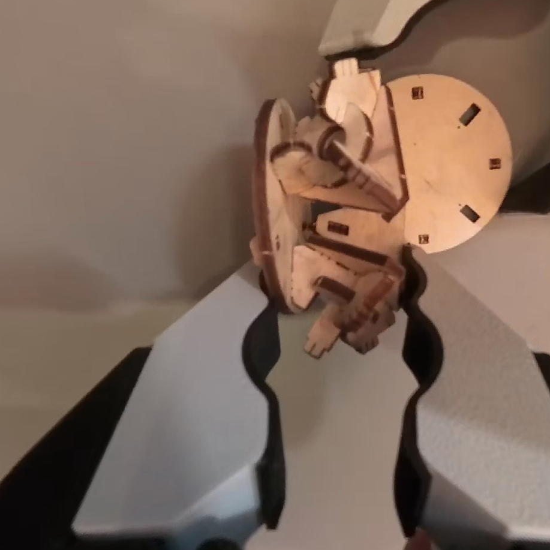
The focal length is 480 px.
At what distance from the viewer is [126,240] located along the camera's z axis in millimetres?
181

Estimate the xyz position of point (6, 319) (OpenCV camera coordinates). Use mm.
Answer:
(-101, 18, 206)

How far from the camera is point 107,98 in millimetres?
164

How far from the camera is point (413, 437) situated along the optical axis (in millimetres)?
72

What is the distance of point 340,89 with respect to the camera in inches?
3.75

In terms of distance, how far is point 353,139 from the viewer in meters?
0.101

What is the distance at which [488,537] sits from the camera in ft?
0.194

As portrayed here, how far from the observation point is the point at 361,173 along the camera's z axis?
101mm

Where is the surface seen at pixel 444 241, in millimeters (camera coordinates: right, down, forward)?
(56, -10, 148)

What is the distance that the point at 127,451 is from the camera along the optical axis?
76 mm

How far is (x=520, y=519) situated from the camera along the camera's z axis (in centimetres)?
5.8
